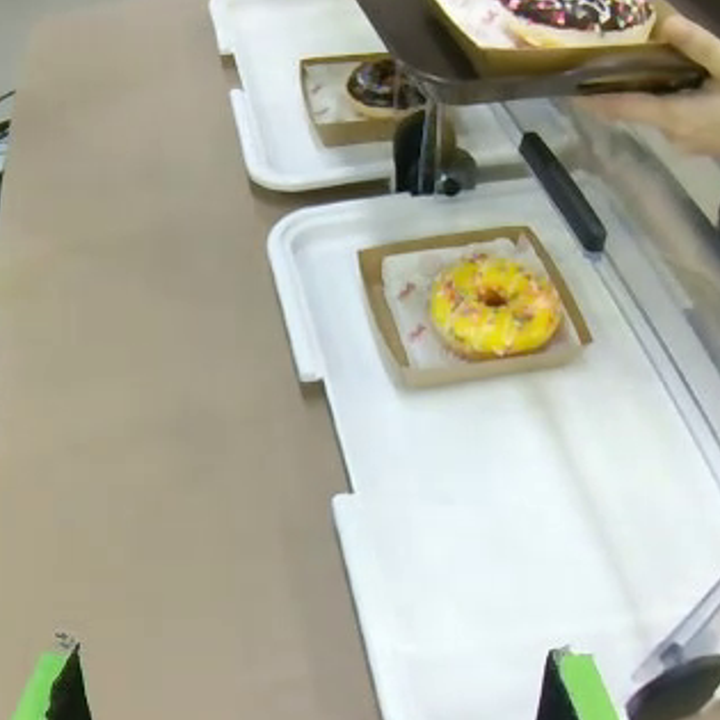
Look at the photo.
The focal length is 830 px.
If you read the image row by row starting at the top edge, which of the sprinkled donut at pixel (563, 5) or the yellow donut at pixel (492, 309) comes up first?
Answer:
the sprinkled donut
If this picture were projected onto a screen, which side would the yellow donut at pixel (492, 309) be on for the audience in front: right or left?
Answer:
right
